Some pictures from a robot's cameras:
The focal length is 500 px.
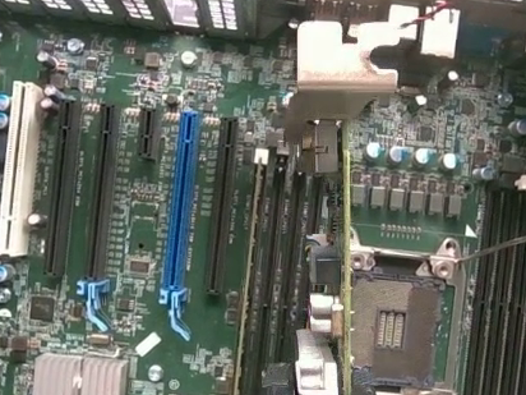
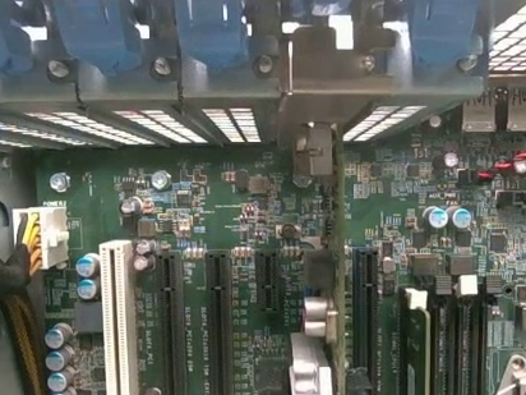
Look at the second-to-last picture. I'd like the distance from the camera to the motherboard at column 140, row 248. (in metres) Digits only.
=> 0.264
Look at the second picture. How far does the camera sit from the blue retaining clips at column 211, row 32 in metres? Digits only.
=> 0.089
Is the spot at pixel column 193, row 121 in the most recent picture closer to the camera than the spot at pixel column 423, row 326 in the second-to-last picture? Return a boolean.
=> True
